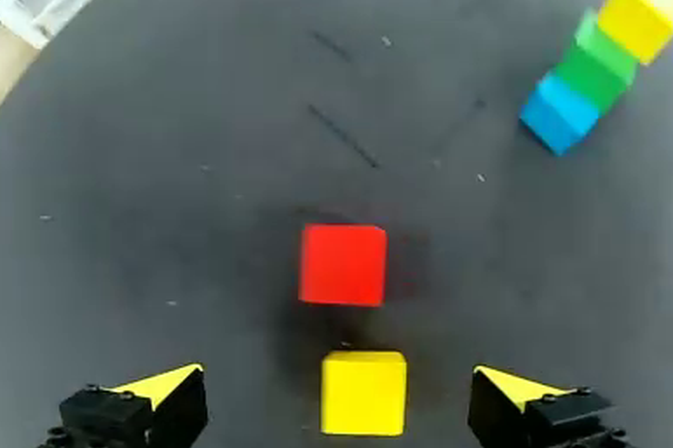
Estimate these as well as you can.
How wide is the red cube @ (342, 264) where the fingers would close on it (cm)?
3.2 cm.
Of the counter @ (197, 74) and the loose yellow cube @ (363, 393), which is a longer way from the camera?
The counter.
Estimate how far the counter @ (197, 74) lies from the loose yellow cube @ (363, 393) in the physical scene. Answer in cm.
19.8 cm.
